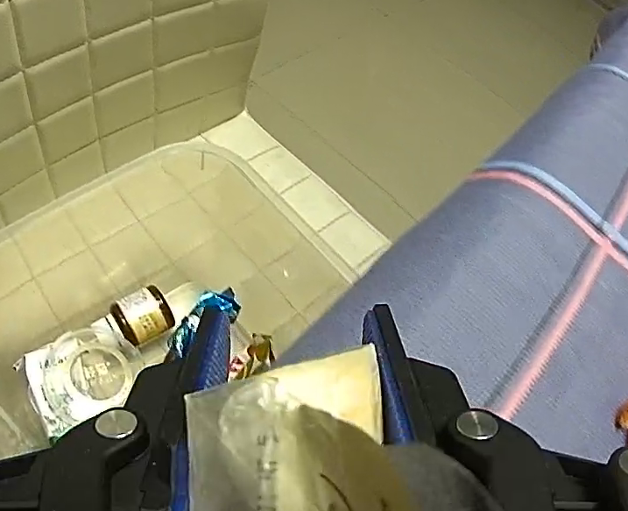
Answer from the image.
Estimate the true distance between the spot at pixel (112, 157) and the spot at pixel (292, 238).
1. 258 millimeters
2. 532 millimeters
1. 258 millimeters
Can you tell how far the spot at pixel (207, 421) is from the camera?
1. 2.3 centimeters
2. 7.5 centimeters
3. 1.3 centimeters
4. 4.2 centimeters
2. 7.5 centimeters
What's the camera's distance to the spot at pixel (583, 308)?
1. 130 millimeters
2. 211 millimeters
2. 211 millimeters
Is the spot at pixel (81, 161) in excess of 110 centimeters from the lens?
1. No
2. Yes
1. No
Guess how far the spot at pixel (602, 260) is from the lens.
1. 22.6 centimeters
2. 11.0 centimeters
1. 22.6 centimeters
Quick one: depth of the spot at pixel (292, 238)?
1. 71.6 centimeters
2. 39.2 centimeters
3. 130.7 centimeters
2. 39.2 centimeters
